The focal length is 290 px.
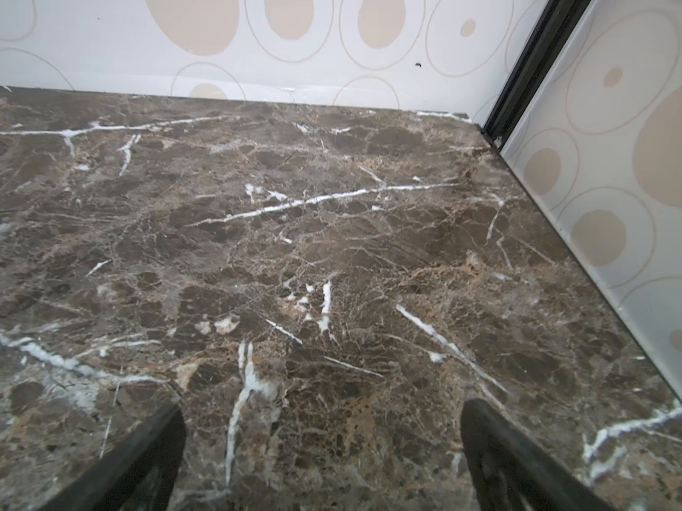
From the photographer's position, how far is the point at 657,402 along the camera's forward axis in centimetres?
20.3

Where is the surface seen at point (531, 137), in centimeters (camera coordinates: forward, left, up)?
(41.7, -26.5, 15.6)

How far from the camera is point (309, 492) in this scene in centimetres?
14.4

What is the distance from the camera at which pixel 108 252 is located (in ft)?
0.695

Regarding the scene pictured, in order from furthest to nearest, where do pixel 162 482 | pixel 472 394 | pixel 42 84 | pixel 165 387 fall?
pixel 42 84
pixel 472 394
pixel 165 387
pixel 162 482

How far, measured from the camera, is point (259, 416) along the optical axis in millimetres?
161

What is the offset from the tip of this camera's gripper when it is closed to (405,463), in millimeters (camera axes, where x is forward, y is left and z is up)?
(64, -41, -56)

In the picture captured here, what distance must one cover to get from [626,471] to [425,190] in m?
0.237

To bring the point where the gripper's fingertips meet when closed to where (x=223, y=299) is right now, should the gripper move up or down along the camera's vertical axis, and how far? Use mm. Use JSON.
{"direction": "up", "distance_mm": 20}

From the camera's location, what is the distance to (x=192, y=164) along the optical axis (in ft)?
0.943

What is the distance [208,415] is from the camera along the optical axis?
158 millimetres

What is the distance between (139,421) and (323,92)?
0.397 m

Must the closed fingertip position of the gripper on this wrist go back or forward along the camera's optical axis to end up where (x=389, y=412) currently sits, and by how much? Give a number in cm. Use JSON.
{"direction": "forward", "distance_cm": 7.8}

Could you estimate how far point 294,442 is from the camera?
156mm

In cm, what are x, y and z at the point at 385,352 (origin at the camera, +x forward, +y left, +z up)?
(19.5, -2.9, -6.1)

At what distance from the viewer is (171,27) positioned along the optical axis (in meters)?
0.331

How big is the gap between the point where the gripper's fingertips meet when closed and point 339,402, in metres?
0.084

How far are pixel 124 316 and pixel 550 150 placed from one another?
0.492m

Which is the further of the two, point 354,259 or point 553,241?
point 553,241

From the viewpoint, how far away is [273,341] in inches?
7.43

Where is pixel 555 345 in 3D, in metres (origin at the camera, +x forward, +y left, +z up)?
(0.218, -0.155, -0.061)

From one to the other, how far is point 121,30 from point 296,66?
0.212m

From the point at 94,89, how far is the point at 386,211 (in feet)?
1.336

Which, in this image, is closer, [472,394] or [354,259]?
[472,394]

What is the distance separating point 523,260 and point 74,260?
0.368 metres

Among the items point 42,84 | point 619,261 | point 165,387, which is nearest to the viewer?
point 165,387

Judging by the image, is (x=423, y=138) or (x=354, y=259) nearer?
(x=354, y=259)
